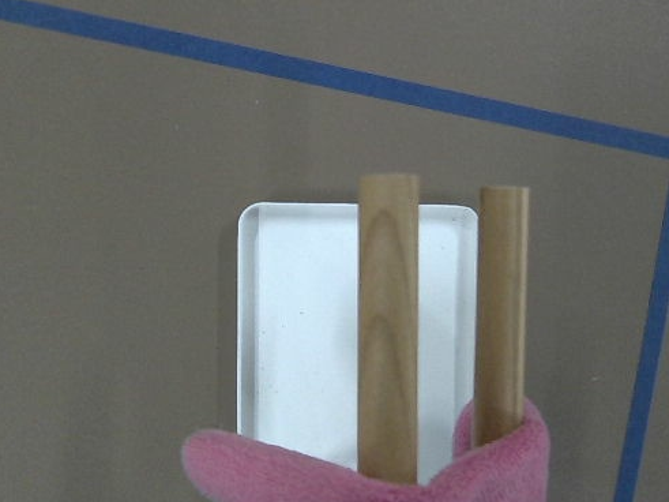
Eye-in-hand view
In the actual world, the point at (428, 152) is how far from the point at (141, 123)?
~12.4 cm.
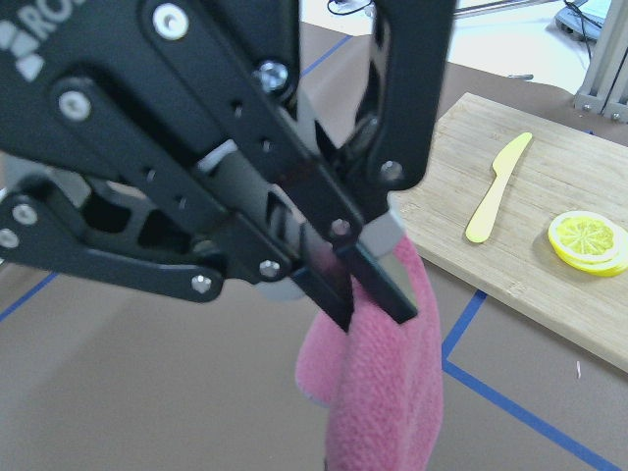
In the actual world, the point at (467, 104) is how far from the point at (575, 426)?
~38.5 cm.
